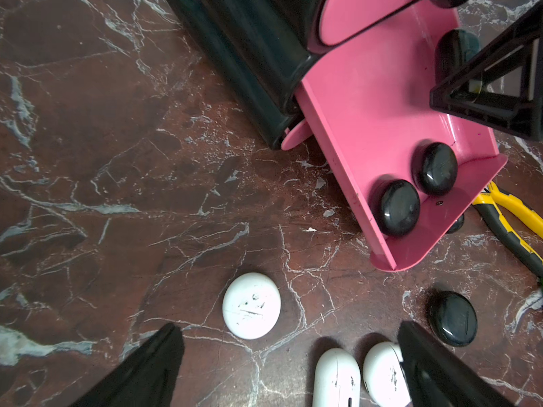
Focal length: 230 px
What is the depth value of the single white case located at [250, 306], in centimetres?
19.1 cm.
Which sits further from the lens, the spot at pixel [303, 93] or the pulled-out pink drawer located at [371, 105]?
The pulled-out pink drawer located at [371, 105].
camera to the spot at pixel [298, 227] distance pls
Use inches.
9.1 in.
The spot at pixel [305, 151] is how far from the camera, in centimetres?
25.1 cm.
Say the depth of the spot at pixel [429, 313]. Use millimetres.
231 mm.
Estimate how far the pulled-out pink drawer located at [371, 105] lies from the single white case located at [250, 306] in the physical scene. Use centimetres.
19.4 cm.
